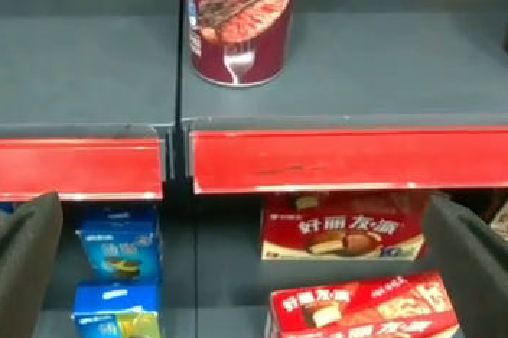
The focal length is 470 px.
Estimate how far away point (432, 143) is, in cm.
29.0
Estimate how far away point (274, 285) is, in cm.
67.2
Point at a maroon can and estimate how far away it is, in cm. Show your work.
Location: (240, 22)
Edges: (188, 25), (289, 25)
Apparent span = 289 − 188 = 101 px
True span ≈ 6.3 cm
Distance = focal length × true span ÷ apparent span = 470 × 6.3 ÷ 101 = 29.3 cm
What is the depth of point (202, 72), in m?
0.314
